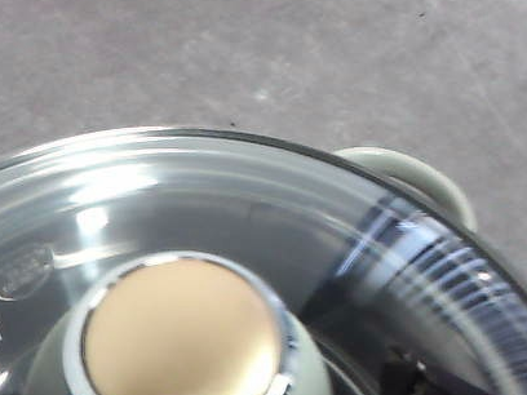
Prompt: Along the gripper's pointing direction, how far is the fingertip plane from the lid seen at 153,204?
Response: Around 11.0 cm.

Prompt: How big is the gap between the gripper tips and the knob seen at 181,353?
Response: Around 1.6 cm.

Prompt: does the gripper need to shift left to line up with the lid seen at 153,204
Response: Yes.

